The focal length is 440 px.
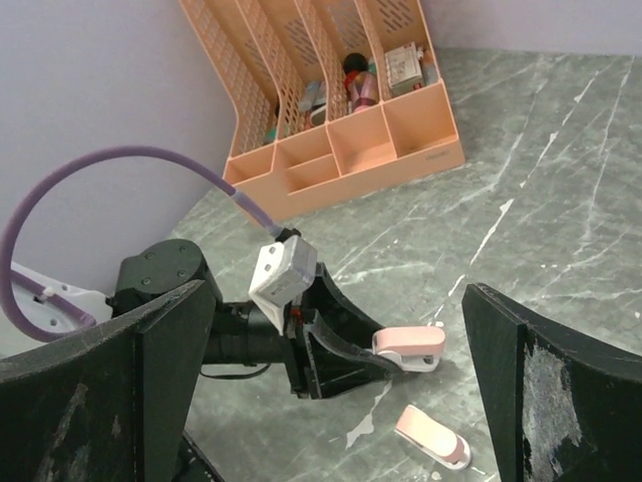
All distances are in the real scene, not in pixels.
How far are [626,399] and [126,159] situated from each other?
759mm

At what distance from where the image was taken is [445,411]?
1.282 ft

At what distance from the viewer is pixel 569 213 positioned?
0.449m

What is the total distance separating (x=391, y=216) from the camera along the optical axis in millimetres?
563

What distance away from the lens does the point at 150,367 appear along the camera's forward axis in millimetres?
108

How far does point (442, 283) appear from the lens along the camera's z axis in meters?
0.471

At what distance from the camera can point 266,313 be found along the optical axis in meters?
0.347

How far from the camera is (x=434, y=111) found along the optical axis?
568mm

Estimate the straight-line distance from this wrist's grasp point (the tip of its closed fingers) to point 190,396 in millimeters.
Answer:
55

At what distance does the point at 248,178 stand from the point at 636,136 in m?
0.510

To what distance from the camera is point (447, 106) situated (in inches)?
21.01

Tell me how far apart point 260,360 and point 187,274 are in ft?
0.347

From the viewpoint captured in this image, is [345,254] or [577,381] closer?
[577,381]

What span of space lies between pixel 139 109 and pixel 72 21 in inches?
5.53

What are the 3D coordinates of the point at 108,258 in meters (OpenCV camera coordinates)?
(-0.349, 0.029, 0.745)

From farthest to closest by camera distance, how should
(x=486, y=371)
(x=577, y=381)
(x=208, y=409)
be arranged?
1. (x=208, y=409)
2. (x=486, y=371)
3. (x=577, y=381)

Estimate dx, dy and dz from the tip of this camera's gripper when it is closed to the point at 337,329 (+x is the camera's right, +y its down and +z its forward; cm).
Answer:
(1.1, 6.7, 27.0)

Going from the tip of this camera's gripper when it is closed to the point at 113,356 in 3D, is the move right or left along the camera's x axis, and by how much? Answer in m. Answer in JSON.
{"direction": "left", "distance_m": 0.048}

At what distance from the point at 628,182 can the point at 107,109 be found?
0.702 m

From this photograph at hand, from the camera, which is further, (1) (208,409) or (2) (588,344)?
(1) (208,409)

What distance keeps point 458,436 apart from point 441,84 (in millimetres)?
406

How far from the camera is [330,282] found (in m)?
0.400

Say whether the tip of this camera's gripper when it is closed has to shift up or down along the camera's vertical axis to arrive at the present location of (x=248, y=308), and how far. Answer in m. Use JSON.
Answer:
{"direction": "down", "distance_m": 0.042}

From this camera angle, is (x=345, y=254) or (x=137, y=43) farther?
(x=137, y=43)

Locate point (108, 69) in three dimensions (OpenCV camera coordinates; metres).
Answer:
(-0.310, -0.251, 0.658)

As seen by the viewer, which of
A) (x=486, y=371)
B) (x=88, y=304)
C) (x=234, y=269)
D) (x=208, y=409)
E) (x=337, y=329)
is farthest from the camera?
(x=234, y=269)

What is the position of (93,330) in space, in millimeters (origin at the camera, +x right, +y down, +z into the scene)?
(-53, 21, 105)
